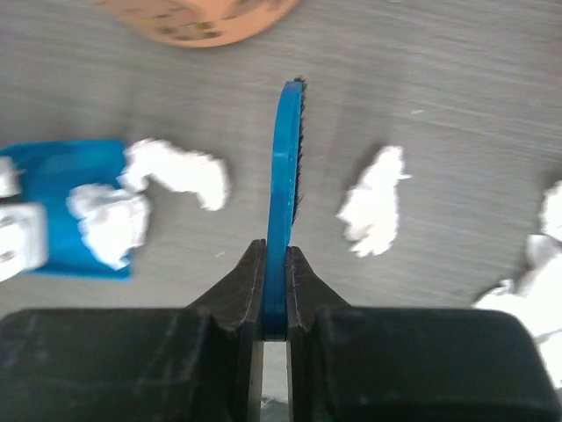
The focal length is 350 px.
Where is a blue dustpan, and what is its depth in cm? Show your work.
Location: (54, 167)
Edge pixels: (62, 142), (67, 275)
Size in the image = √((67 - 62)² + (275 - 142)²) = 133 px
Actual size ≈ 12.3 cm
Distance = focal length × actual size / size in the image = 350 × 12.3 / 133 = 32.4 cm
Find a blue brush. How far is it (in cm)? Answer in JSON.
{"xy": [287, 136], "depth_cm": 14.5}
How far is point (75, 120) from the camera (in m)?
0.30
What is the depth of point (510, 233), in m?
0.29
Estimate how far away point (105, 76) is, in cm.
29.8
